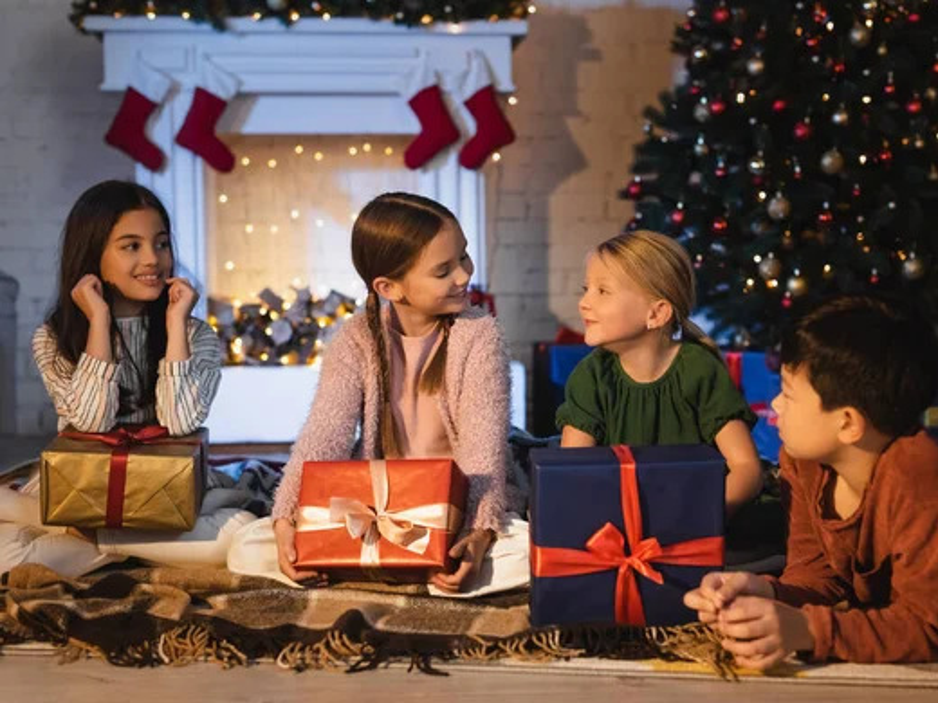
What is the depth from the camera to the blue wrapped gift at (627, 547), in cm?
216.4
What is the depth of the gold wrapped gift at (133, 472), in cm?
253.7
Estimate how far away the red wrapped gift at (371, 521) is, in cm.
233.6
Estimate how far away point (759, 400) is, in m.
4.43
